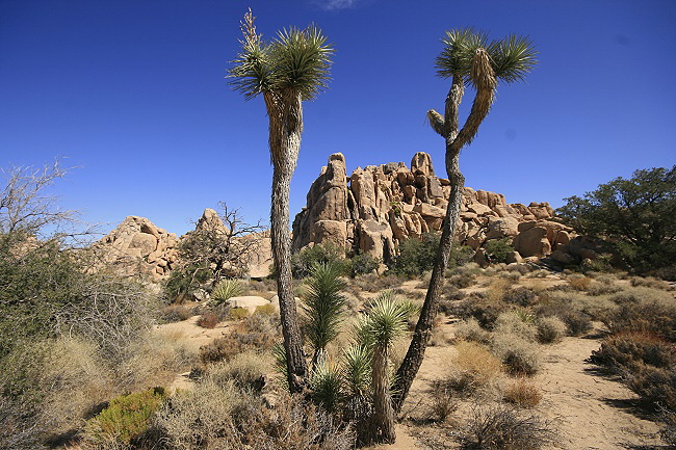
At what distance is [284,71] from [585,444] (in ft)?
23.6

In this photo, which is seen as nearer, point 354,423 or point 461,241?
point 354,423

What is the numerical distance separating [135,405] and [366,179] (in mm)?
35566

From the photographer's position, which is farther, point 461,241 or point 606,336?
point 461,241

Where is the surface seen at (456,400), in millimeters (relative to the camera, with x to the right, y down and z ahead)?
(2296, 3418, 5910)

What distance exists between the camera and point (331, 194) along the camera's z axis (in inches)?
1428

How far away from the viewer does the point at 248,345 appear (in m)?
8.30

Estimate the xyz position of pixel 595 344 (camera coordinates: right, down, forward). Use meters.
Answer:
(7.49, 3.48, 8.84)

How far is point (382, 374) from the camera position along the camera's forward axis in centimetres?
416

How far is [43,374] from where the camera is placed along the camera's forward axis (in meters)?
5.01

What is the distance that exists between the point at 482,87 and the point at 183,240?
65.6 feet

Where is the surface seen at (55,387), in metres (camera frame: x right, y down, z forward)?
(-4.75, 2.73, 5.12)

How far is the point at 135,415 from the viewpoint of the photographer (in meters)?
4.49

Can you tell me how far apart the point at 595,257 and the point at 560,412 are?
22614mm

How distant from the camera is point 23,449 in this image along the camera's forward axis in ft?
12.0

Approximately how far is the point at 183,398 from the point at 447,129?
20.9 feet

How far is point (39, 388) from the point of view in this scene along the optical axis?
483 centimetres

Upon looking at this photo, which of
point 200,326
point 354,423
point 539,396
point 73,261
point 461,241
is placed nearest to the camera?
point 354,423

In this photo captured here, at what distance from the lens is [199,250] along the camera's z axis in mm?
17172

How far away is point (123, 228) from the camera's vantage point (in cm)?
3669

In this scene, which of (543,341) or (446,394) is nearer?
(446,394)

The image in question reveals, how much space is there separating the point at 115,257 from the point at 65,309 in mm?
3441

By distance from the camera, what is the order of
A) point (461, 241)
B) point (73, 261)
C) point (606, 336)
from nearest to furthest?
point (73, 261)
point (606, 336)
point (461, 241)
